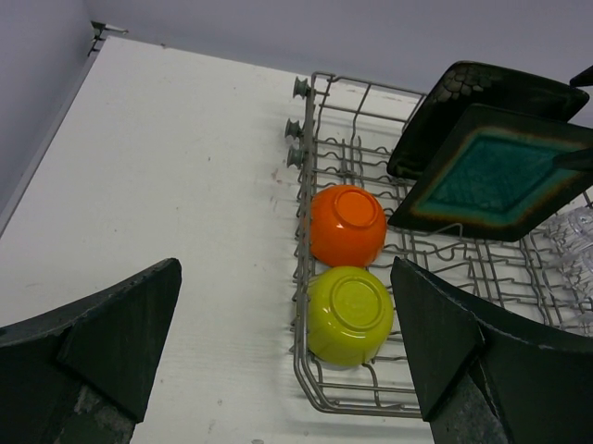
Q: Left or right: which way does the dark plate at (470, 82) travel to reach the orange bowl at (348, 224) in this shot?
A: left
Q: Up or down in the image: which way must the orange bowl at (348, 224) move to reach the dark plate at (470, 82)?
A: up
Q: Is advancing the gripper 5.6 in enough to take its fingertips past the orange bowl at (348, 224)? (yes/no)
A: No
Q: Would the fingertips go beyond being level with the dark plate at (470, 82) if the gripper moved 9.8 in the way it points? (yes/no)
A: No
